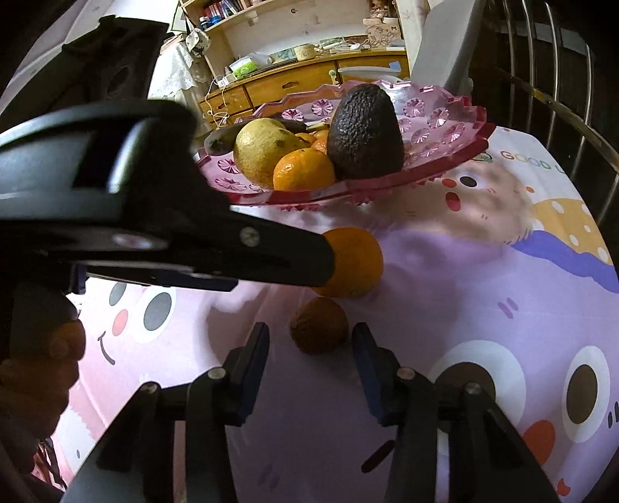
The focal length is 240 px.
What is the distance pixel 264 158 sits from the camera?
16.6 centimetres

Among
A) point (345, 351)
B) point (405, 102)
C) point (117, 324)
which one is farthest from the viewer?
point (405, 102)

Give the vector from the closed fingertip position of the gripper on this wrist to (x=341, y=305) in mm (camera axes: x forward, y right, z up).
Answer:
(13, 18, 13)

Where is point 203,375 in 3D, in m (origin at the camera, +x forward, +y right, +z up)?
(0.074, -0.039, -0.040)

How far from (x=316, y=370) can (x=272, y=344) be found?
3.3 centimetres

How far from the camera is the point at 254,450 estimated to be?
10.1 centimetres

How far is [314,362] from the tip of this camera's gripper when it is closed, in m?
0.018

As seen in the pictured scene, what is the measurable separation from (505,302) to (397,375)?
0.099 metres

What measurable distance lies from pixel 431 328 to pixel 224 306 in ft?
0.463

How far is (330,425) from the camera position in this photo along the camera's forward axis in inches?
4.02

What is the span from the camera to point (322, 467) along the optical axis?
0.088m

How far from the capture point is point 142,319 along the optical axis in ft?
0.607

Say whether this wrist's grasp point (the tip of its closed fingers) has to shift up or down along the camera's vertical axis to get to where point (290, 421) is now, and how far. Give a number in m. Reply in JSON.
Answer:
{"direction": "down", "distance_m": 0.048}

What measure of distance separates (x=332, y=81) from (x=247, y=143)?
99.9cm

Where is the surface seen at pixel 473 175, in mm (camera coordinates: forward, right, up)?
(179, 161, 90)

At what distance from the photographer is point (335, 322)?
0.115 metres

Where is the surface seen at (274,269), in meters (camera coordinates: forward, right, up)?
(0.072, -0.011, -0.001)

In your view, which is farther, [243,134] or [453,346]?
[243,134]

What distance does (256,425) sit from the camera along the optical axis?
0.362ft

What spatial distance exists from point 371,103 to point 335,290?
118 millimetres

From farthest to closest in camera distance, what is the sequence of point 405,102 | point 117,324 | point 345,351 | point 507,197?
point 405,102 > point 117,324 > point 507,197 > point 345,351

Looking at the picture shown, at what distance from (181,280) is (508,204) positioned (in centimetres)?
26.0

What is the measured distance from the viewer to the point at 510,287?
0.113 meters

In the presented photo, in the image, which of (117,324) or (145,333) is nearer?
(145,333)

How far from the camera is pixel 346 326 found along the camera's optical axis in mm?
118

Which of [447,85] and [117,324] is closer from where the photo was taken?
[117,324]

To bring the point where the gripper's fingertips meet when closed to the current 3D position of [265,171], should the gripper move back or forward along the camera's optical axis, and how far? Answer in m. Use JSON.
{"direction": "forward", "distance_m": 0.044}
